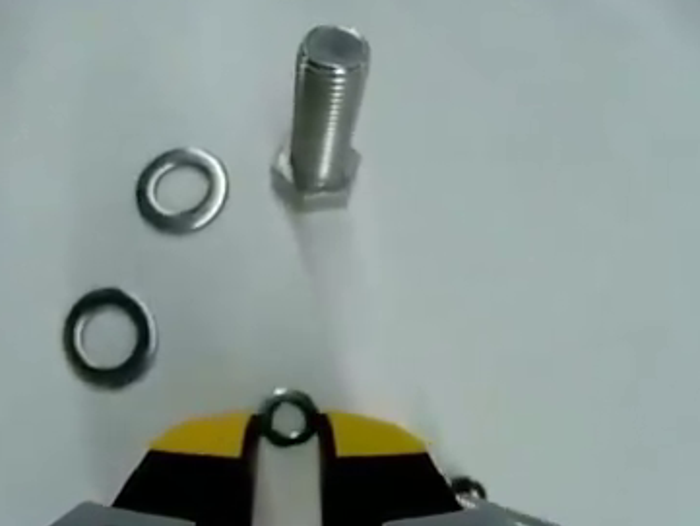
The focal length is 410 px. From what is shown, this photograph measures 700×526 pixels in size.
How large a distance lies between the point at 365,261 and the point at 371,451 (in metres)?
0.073

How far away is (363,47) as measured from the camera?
0.094 metres

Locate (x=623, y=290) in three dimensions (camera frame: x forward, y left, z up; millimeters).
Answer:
(165, -132, -15)

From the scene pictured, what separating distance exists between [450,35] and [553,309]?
6.00 inches

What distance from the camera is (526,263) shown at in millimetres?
159

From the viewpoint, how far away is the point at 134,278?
0.131 metres

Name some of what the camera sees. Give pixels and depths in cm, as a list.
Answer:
- small silver metal washer (289,402): 12.7 cm
- upright steel hex bolt (320,121): 11.1 cm

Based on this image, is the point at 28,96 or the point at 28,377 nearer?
the point at 28,377

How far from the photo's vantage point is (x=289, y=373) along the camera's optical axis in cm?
13.0

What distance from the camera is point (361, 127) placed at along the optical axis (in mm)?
168

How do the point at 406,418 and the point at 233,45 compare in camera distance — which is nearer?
the point at 406,418

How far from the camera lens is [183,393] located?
4.80 inches

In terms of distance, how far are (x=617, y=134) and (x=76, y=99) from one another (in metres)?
0.296

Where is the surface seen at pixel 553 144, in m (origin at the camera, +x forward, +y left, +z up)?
(0.185, -0.106, 0.057)

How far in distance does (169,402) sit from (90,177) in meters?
0.096

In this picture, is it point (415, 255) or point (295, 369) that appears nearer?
point (295, 369)

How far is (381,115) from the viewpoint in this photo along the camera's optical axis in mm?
172

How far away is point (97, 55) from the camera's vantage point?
162 mm
